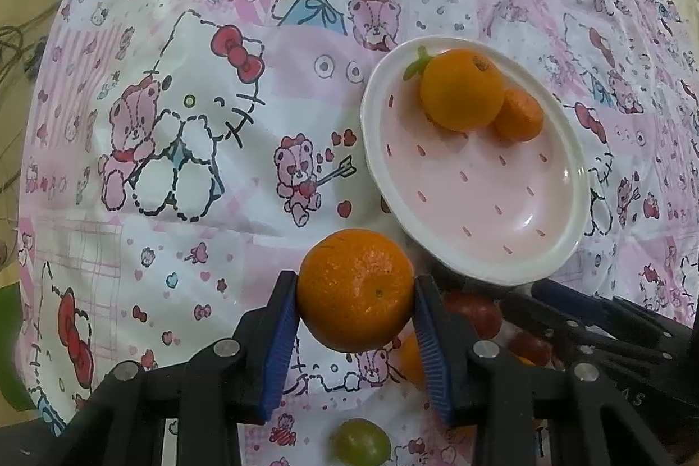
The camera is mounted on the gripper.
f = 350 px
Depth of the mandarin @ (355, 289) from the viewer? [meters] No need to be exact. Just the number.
0.10
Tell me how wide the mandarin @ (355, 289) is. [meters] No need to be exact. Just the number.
0.04
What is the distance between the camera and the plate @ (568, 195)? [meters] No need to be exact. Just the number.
0.24
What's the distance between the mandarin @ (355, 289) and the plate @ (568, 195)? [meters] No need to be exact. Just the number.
0.23
